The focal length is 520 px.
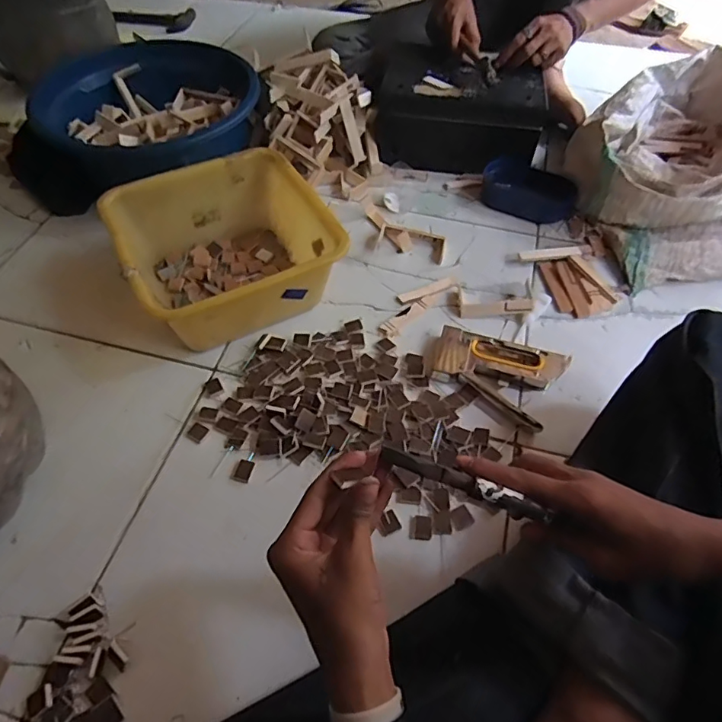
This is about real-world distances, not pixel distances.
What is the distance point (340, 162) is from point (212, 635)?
2.470 ft

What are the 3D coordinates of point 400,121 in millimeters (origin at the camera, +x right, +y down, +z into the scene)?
(68, -405, 880)

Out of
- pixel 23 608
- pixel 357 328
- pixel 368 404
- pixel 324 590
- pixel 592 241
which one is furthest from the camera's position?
pixel 592 241

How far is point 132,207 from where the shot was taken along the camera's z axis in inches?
28.58

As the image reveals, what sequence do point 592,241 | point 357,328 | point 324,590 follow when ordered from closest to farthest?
point 324,590 < point 357,328 < point 592,241

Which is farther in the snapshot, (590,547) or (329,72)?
(329,72)

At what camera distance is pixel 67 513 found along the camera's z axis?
0.564 meters

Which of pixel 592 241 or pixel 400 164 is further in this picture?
pixel 400 164

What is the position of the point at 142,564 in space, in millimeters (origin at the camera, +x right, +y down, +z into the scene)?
(-224, 209, 535)

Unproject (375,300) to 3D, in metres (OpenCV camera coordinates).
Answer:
(0.021, -0.090, 0.771)

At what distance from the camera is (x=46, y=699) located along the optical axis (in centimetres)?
45.2

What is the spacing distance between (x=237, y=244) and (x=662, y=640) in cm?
72.0

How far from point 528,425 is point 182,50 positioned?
0.867 metres

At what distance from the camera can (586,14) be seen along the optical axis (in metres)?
0.909

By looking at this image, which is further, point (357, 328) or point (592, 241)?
point (592, 241)

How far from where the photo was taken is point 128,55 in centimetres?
94.1

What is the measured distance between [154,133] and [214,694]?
82.8cm

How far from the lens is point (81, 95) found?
890 mm

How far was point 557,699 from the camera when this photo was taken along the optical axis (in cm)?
41.1

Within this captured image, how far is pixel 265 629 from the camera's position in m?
0.508

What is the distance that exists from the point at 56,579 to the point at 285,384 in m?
0.314

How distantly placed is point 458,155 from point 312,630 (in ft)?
2.683

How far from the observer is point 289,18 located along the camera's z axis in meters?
1.395
